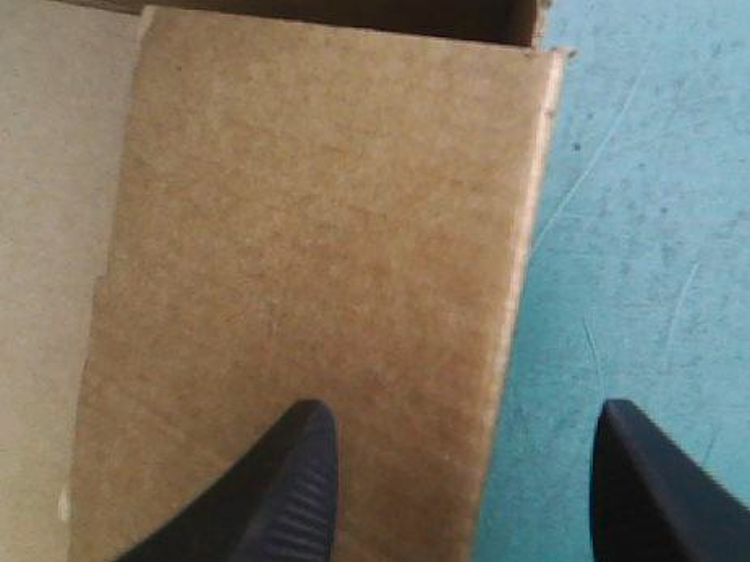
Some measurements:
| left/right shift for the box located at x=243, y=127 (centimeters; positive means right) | -4 |
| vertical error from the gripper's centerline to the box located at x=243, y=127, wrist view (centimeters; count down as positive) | -4 |
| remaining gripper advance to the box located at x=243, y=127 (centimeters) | 5 |
